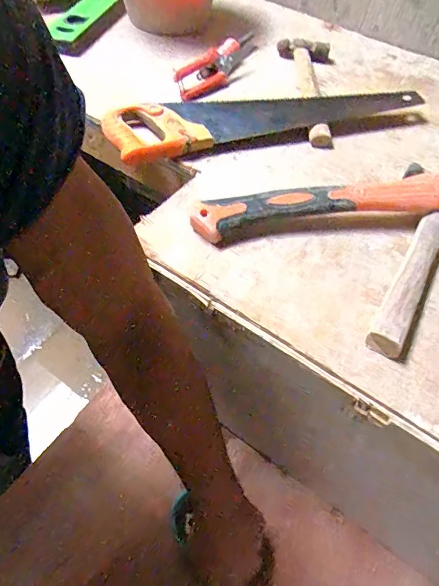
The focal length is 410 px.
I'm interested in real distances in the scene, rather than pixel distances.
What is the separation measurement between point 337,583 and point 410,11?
1005mm

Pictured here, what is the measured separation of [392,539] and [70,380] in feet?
3.66

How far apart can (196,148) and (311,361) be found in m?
0.34

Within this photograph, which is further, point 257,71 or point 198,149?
point 257,71

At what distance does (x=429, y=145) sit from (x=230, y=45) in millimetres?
388

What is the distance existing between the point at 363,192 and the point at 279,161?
0.15 metres

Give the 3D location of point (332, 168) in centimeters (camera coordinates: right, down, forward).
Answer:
(16.5, -18.3, 60.1)

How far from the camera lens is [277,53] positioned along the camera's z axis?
2.647 feet

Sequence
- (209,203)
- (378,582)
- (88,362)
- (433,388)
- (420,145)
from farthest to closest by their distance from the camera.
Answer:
(88,362)
(420,145)
(378,582)
(209,203)
(433,388)

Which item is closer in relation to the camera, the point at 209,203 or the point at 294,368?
the point at 294,368

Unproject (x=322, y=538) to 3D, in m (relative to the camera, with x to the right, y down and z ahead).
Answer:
(0.136, 0.324, 0.545)

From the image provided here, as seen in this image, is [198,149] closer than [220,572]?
No

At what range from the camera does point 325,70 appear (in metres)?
0.78

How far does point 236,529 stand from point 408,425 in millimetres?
257

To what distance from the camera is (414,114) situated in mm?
678

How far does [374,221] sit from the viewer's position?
1.679ft

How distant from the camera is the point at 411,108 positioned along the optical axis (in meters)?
0.66

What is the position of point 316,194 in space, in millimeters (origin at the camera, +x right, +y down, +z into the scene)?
(116, -118, 490)

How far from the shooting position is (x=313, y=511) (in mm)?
558

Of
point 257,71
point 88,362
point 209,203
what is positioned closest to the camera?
point 209,203

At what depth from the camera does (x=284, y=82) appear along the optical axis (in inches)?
29.84

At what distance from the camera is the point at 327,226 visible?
0.51 m

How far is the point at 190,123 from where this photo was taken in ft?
1.92
